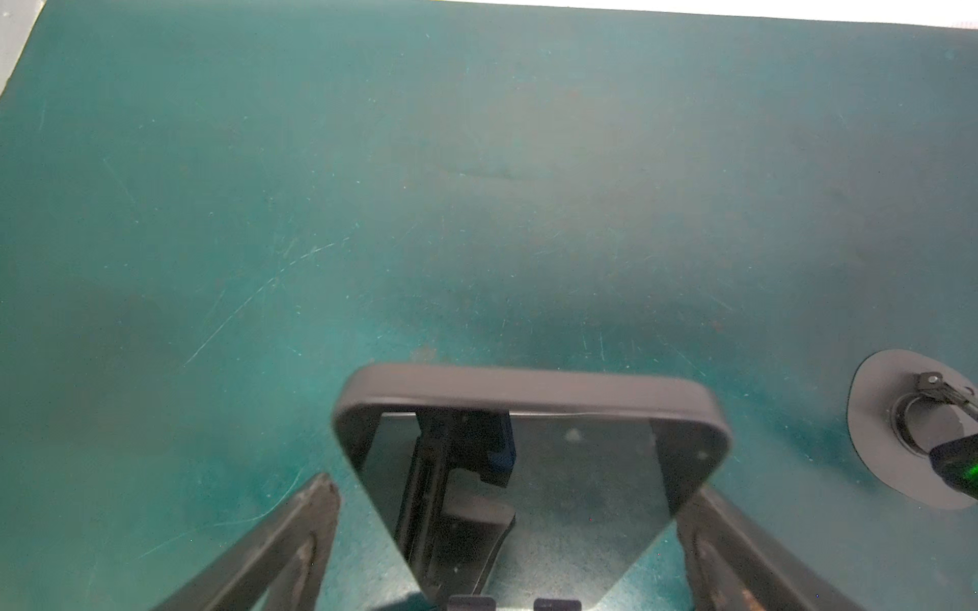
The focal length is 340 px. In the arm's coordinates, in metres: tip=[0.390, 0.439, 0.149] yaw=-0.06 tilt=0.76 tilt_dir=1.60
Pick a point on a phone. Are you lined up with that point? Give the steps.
Phone: pixel (528, 386)
Where the gripper would land, going straight down: (517, 443)
Gap right in the image ≈ 0.009 m
Gap up in the image ≈ 0.025 m
Image right, in the arm's axes = (cos(yaw), sin(yaw)) = (cos(-0.06), sin(-0.06)) = (0.998, -0.060)
Image up, in the arm's axes = (-sin(yaw), cos(yaw)) = (0.060, 0.998)
Move = gap right × image right + gap up × image up = 0.009 × (0.998, -0.060) + 0.025 × (0.060, 0.998) = (0.010, 0.024) m
Target = tip + move = (0.390, 0.439) + (0.010, 0.024) = (0.400, 0.463) m
Length of the move = √(0.010² + 0.024²) = 0.026 m
Lined up (within 0.02 m)? 0.026 ≥ 0.02, so no
